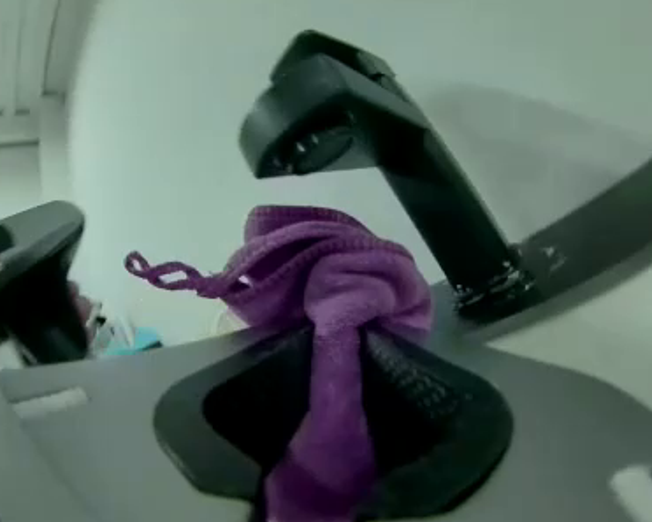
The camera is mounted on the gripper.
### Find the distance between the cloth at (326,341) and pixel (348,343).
The distance is about 9 mm.

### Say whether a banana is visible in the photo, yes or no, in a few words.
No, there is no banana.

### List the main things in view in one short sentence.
A purple cloth with a looped cord, dark gripper jaws, a black angled arm-like part, another dark object at the left and a pale wall are in view.

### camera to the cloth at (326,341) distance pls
Looks like 106 mm.

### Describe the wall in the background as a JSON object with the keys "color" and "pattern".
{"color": "pale greenish white", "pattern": "plain"}

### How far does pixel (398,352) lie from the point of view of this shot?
Estimated at 84 mm.

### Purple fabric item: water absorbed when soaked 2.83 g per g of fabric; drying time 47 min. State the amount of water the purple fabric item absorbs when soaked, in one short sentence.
The purple fabric item absorbs 2.83 g of water per g of fabric when soaked.

